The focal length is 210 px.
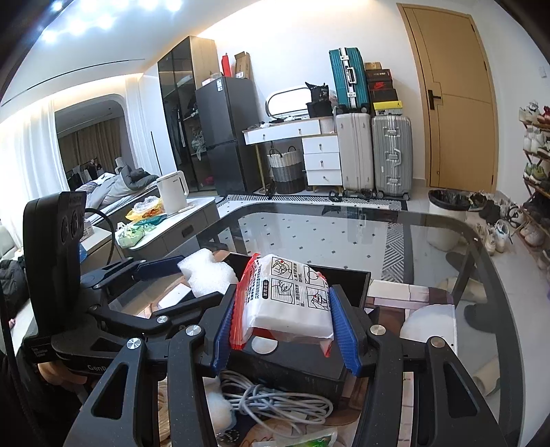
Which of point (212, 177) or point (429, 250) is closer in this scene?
point (429, 250)

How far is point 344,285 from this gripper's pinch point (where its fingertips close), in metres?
0.099

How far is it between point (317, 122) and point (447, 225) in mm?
1605

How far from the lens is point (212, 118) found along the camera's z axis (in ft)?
6.700

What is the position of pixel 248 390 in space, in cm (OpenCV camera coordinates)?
(-3.2, 13.0, 14.5)

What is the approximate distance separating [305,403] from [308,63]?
100.63 inches

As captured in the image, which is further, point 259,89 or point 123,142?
point 123,142

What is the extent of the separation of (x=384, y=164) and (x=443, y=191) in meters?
0.701

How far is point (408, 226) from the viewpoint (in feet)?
1.387

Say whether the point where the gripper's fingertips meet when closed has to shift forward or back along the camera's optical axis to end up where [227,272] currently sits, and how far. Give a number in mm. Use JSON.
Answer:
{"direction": "forward", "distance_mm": 41}

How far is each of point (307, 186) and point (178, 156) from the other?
1.964 meters

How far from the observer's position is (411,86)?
1.400 m

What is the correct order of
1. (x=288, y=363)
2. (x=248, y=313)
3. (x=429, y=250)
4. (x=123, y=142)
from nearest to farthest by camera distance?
(x=248, y=313), (x=288, y=363), (x=429, y=250), (x=123, y=142)

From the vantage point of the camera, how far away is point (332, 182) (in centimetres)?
189.8

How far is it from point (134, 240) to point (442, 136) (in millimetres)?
2617

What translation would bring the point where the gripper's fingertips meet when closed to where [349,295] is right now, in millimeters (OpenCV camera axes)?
(66, 23, 79)

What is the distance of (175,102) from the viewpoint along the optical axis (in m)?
2.182

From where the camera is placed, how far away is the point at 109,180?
154.2 cm

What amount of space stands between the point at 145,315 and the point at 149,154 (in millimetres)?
3576

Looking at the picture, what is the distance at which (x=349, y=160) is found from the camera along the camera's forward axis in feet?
5.569

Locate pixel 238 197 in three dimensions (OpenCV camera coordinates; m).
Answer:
(-0.535, -0.460, 2.343)

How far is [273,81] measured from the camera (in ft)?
6.418

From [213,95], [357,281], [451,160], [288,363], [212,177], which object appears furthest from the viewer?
[212,177]

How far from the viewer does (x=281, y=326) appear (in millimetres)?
87

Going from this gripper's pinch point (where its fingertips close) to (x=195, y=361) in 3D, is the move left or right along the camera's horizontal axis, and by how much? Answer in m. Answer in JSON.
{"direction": "left", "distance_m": 0.033}

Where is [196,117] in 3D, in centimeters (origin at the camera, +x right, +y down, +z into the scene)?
(-115.8, -157.3, 224.6)

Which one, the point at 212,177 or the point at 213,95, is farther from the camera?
the point at 212,177
